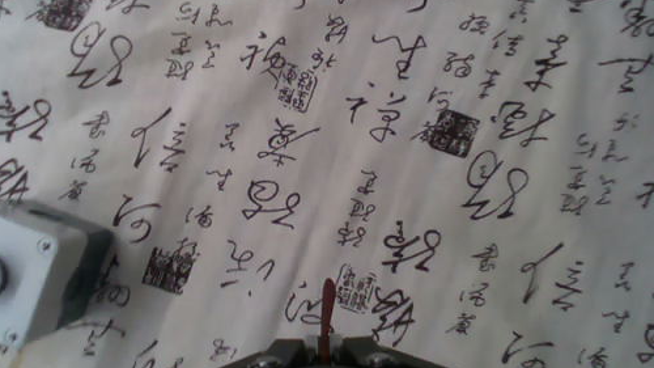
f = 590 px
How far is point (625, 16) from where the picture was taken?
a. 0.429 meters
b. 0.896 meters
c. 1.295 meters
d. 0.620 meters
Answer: a.
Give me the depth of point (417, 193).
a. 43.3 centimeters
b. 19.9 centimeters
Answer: a.
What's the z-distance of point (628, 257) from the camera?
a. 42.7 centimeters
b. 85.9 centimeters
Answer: a.
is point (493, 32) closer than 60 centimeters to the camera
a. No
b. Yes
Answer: b.
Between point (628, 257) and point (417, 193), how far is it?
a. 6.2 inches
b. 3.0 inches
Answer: a.
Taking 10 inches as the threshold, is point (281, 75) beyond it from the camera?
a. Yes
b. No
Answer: a.
